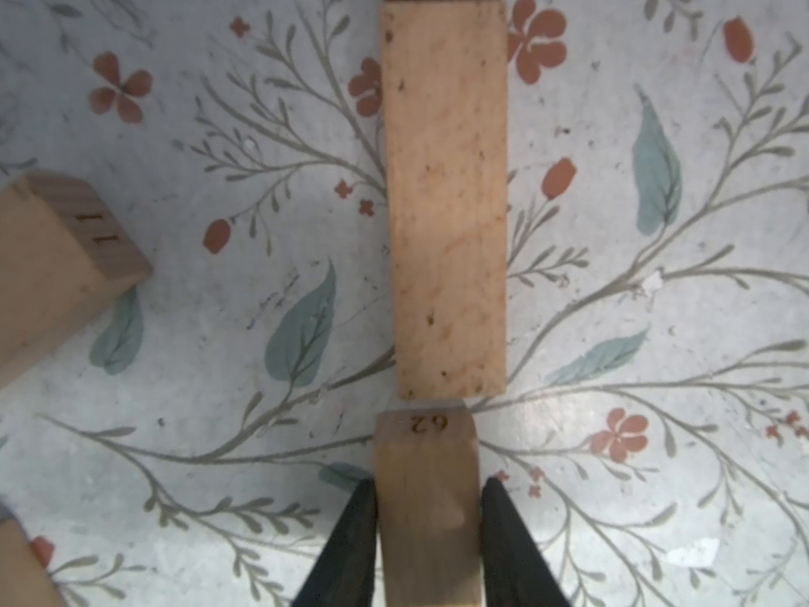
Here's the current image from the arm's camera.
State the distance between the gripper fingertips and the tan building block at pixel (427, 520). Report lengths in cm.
1.3 centimetres
